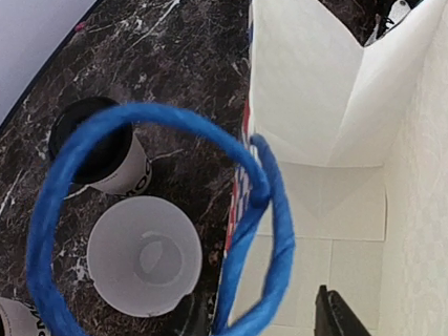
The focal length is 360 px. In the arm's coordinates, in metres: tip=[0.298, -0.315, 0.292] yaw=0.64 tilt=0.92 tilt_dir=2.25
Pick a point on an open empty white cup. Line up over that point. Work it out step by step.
Open empty white cup: at (144, 255)
Where the gripper would land: (273, 300)
Gap right in the picture ≈ -0.137 m
Gap up in the picture ≈ 0.044 m
Picture right, in the arm's axes = (cos(yaw), sin(yaw)) = (cos(0.64), sin(0.64)) = (0.802, 0.597)
Picture up, in the arm's axes = (-sin(yaw), cos(yaw)) = (-0.597, 0.802)
Move = gap right * picture right + gap up * picture up = -0.137 * (0.802, 0.597) + 0.044 * (-0.597, 0.802) = (-0.136, -0.047) m
Goal = tip + move = (0.298, -0.315) + (-0.136, -0.047) = (0.162, -0.362) m
Distance to move = sqrt((-0.136)^2 + (-0.047)^2) = 0.144 m
Lined up already (within 0.02 m)? 0.144 >= 0.02, so no
